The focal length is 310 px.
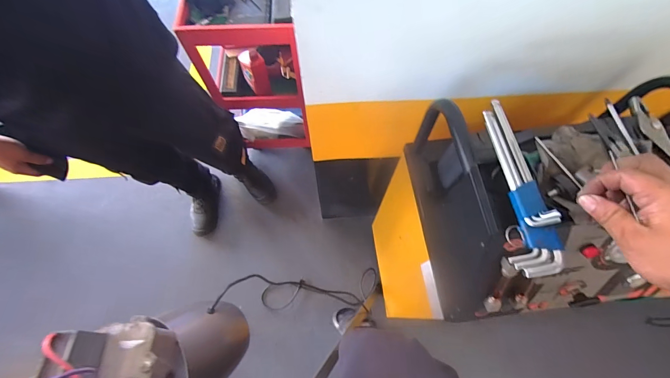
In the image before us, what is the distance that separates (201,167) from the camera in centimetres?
127.0

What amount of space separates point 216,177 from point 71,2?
90.0 centimetres

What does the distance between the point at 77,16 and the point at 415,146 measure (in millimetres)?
668

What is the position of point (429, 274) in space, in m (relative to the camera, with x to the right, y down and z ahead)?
(0.190, 0.171, 0.618)

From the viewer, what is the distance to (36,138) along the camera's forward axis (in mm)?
667

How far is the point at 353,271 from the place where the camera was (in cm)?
129.5

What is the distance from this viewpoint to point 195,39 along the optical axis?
0.889 m

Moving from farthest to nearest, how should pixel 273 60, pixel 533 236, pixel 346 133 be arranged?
pixel 273 60 > pixel 346 133 > pixel 533 236

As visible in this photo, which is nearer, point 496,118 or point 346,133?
point 496,118

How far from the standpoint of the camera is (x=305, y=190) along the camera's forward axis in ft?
4.644

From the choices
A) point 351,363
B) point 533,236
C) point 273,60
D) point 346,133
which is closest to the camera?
point 533,236

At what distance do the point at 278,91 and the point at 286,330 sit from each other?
929 mm

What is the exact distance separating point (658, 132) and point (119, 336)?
2.105 ft

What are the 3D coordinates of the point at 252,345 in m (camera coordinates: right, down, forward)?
(-0.302, 0.576, 1.131)

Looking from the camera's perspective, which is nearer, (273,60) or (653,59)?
(653,59)

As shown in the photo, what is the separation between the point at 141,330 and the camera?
0.251 meters

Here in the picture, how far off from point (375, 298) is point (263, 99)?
895 mm

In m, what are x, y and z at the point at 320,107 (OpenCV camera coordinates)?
(-0.031, -0.179, 0.673)

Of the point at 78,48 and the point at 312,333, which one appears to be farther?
the point at 312,333

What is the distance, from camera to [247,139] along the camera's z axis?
1.366m

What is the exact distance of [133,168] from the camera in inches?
39.11

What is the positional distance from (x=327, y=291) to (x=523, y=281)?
0.919 metres

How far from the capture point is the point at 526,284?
0.453 meters
